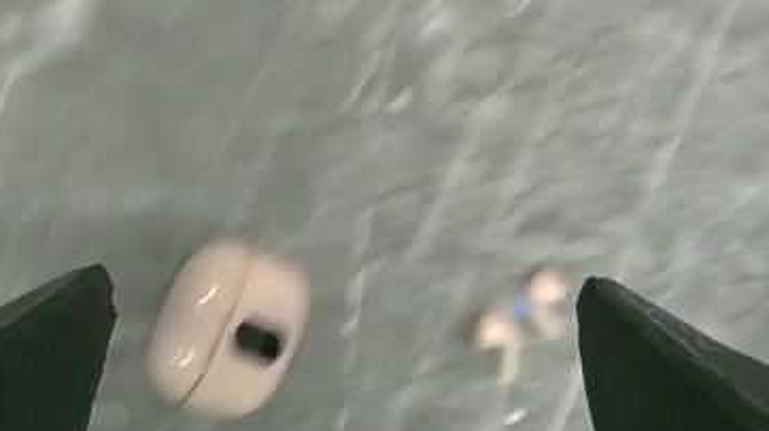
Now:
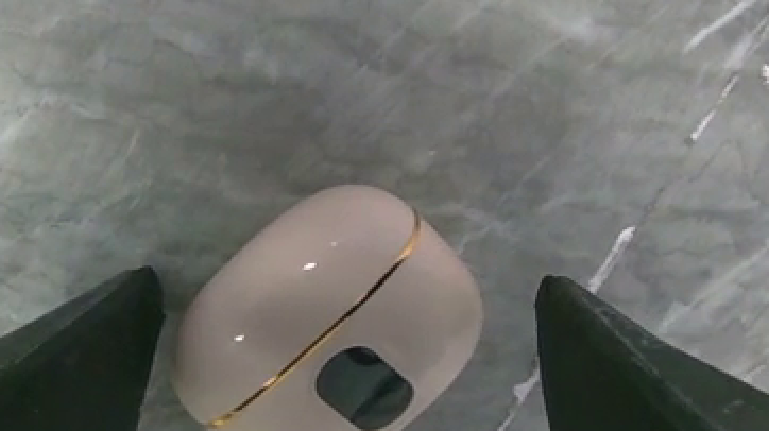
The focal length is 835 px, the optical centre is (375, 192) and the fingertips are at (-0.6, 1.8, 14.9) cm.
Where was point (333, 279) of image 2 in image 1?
[217, 295]
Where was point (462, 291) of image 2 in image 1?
[288, 278]
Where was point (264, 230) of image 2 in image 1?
[171, 288]
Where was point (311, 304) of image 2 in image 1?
[211, 316]
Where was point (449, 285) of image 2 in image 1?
[280, 277]
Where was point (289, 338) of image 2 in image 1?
[206, 338]
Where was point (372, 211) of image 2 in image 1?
[224, 253]
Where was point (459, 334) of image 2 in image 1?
[293, 298]
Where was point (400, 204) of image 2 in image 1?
[238, 244]
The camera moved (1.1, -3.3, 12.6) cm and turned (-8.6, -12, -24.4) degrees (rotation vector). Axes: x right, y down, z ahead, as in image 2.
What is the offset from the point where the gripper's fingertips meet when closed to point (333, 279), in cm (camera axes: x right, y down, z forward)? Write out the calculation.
In image 1: (217, 295)
Lens distortion: small
With the camera's turn undone = (217, 295) rotated by (8.6, 12, 24.4) degrees = (388, 135)
Parallax in y = 135 - 279 = -144 px
Pixels from centre = 135 - 192 = -57 px
Depth = (focal length * move down - pixels from centre * move ahead) / parallax = (835 * (-3.3) - (-57) * 12.6) / (-144) = (-2755.5 - (-718.2)) / (-144) = -2037.3 / (-144) = 14.1 cm
Right of the camera = (x - centre x) * depth / focal length = (333 - 375) * 14.1 / 835 = -0.7 cm
Down from the camera = (y - centre y) * depth / focal length = (279 - 192) * 14.1 / 835 = 1.5 cm
From the fingertips = (right, down, depth) - fingertips = (-0.7, 1.5, 14.1) - (-0.6, 1.8, 14.9) = (-0.1, -0.3, -0.8) cm
Between the fingers? yes
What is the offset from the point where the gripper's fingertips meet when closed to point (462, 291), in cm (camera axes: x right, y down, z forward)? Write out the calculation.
In image 1: (288, 278)
Lens distortion: small
With the camera's turn undone = (288, 278) rotated by (8.6, 12, 24.4) degrees = (457, 149)
Parallax in y = 149 - 291 = -142 px
Pixels from centre = 149 - 192 = -43 px
Depth = (focal length * move down - pixels from centre * move ahead) / parallax = (835 * (-3.3) - (-43) * 12.6) / (-142) = (-2755.5 - (-541.8)) / (-142) = -2213.7 / (-142) = 15.6 cm
Right of the camera = (x - centre x) * depth / focal length = (462 - 375) * 15.6 / 835 = 1.6 cm
Down from the camera = (y - centre y) * depth / focal length = (291 - 192) * 15.6 / 835 = 1.8 cm
From the fingertips = (right, down, depth) - fingertips = (1.6, 1.8, 15.6) - (-0.6, 1.8, 14.9) = (2.2, 0.0, 0.7) cm
Between the fingers? maybe
